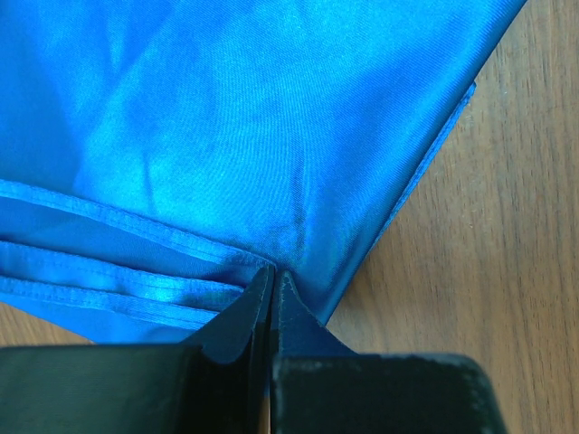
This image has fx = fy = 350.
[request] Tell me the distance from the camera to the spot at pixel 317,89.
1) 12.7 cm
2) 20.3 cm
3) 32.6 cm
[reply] 1
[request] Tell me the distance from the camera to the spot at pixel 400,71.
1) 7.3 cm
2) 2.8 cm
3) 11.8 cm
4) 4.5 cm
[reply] 3
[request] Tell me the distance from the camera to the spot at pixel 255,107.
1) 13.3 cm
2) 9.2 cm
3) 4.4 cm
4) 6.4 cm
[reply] 1
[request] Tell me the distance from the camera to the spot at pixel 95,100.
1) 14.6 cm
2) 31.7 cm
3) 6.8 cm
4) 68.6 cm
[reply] 1
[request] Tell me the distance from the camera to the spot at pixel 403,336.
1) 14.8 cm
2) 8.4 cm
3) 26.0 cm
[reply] 1
